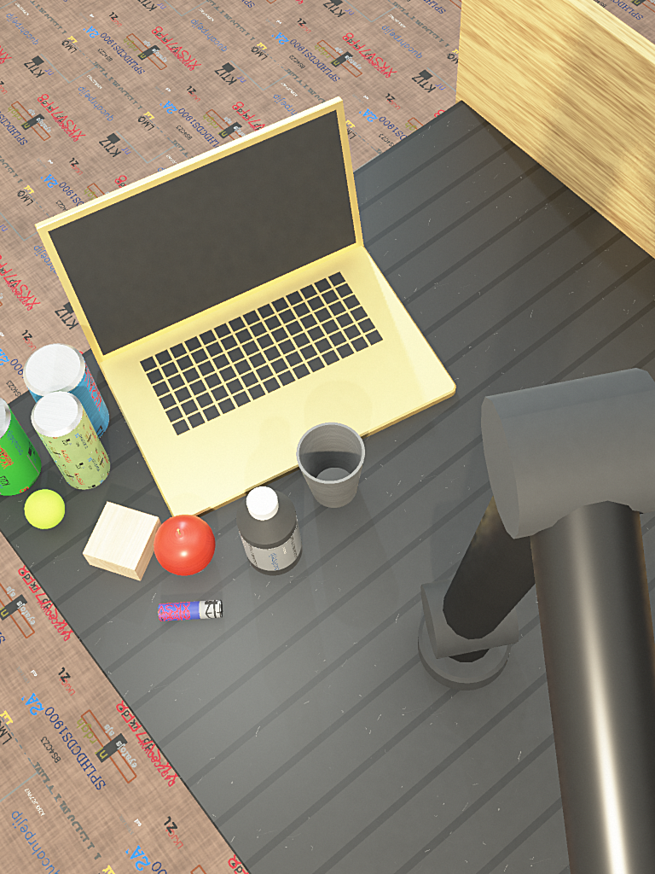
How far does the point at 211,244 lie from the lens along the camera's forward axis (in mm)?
1268

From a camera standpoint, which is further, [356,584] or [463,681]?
[356,584]

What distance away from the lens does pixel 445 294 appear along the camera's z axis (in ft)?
4.437

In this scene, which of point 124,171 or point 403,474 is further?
point 124,171

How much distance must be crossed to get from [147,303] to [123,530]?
0.880 feet

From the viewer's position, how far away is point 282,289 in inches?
53.30

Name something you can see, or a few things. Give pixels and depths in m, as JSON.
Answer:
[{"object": "block", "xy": [123, 541], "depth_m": 1.189}, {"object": "can", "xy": [71, 439], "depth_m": 1.155}]

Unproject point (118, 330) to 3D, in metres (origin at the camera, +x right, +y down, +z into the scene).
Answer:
(-0.241, -0.122, 1.297)

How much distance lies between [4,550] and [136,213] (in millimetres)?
1167

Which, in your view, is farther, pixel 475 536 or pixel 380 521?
pixel 380 521

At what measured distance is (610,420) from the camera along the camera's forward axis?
52.3 cm

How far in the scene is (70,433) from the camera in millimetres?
1145

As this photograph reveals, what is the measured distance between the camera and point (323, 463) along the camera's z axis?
4.060 feet

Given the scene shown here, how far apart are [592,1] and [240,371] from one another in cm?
55.6

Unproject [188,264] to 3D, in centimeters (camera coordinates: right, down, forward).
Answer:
(-15.6, -19.5, 127.4)

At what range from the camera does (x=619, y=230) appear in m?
1.382

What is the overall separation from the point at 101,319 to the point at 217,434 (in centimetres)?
18.4

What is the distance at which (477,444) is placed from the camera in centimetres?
125.6
